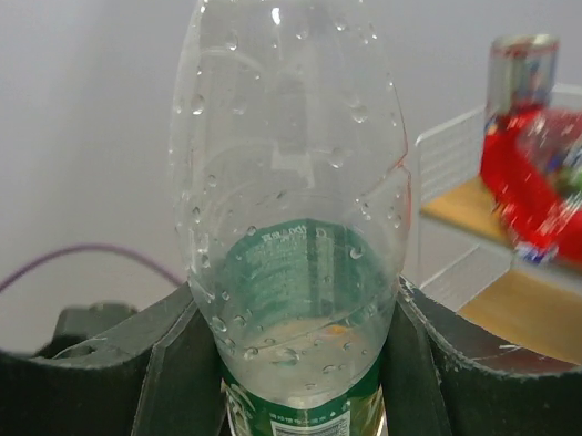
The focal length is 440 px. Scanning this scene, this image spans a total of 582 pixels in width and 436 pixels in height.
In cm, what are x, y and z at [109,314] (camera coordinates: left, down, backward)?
(14.8, 7.9, -35.8)

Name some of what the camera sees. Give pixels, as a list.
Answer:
- bottle [292,222]

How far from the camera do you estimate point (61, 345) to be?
1.079ft

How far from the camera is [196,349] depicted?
8.8 cm

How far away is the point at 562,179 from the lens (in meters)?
0.333

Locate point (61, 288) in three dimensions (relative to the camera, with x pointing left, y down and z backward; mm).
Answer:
(359, 110, -689)

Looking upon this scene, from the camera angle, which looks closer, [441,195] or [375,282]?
[375,282]

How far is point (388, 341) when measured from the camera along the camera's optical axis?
10.4cm

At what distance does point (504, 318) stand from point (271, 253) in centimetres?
47.9

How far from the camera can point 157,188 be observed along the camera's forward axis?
2.374ft

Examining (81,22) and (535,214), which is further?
(81,22)

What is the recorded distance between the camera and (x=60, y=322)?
0.350 metres

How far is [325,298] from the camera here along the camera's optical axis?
101 mm

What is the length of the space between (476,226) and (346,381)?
0.300 metres

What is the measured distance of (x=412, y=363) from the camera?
80 mm

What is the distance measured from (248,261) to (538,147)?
1.041 ft

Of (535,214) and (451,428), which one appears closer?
(451,428)

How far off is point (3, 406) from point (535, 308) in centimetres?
56.2
